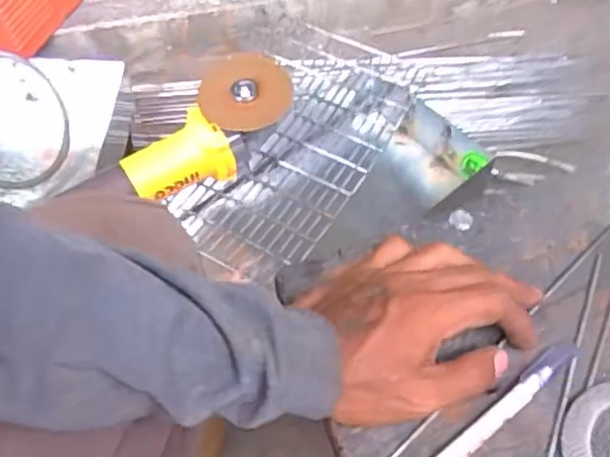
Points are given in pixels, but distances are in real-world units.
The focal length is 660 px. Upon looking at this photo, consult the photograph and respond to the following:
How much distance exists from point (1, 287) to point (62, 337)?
3.2cm

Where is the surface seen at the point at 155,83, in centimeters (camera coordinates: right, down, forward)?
(-24.6, -23.8, 111.1)

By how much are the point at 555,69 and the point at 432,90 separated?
0.729 ft

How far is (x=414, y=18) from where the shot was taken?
1.15 metres

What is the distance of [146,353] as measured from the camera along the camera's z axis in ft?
0.97

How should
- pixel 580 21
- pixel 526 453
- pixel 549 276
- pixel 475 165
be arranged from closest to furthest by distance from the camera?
pixel 526 453
pixel 549 276
pixel 475 165
pixel 580 21

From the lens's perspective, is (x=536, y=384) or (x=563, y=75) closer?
(x=536, y=384)

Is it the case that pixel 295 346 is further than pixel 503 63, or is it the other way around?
pixel 503 63

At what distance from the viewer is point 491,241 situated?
1.436 ft

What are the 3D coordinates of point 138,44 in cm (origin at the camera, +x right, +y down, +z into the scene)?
(-26.1, -28.9, 106.1)

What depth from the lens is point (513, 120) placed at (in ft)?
3.41

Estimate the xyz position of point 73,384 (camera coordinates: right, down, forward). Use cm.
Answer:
(-10.0, 6.7, 28.9)

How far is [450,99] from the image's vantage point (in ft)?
3.46

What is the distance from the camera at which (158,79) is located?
1.11 m

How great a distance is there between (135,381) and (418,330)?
0.476 ft

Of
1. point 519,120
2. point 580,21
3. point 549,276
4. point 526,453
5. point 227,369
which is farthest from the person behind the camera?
point 580,21

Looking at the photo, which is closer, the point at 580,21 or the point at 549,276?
the point at 549,276

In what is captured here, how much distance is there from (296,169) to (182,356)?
18.71 inches

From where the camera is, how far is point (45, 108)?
0.94m

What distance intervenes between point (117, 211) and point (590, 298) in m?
0.30

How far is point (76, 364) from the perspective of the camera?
0.28 meters

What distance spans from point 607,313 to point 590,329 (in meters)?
0.02

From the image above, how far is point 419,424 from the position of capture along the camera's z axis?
37.0 centimetres
